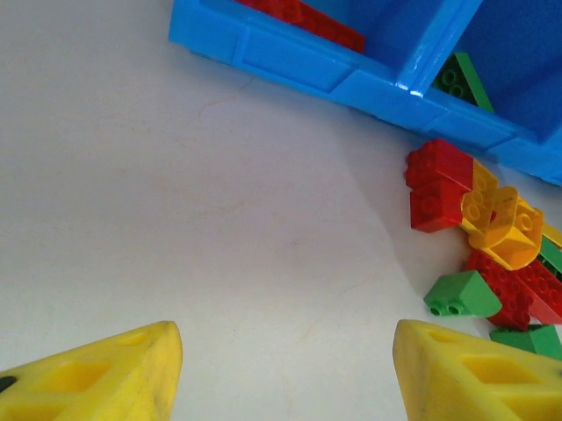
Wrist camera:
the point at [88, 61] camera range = 8.0 inches.
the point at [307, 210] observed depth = 9.2 inches.
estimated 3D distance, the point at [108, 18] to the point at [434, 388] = 10.1 inches.
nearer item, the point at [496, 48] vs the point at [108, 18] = The point at [108, 18].
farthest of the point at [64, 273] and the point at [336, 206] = The point at [336, 206].
